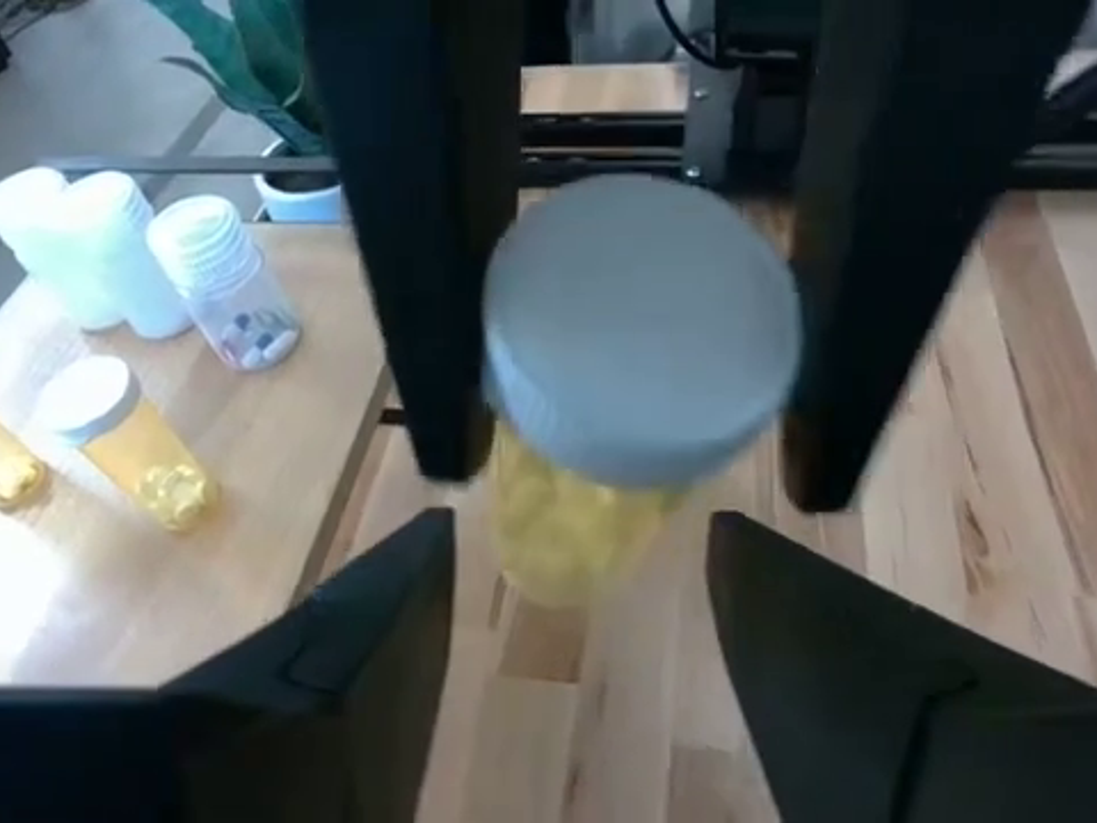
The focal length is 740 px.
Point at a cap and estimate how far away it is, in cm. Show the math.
Location: (90, 398)
Opposite edges: (47, 426), (130, 370)
Apparent span = √((130 − 47)² + (426 − 370)²) = 100 px
True span ≈ 2.8 cm
Depth = focal length × true span ÷ apparent span = 740 × 2.8 ÷ 100 = 20.7 cm
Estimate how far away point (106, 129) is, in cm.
255.2
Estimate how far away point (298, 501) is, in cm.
24.7
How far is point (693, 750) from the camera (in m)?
0.321
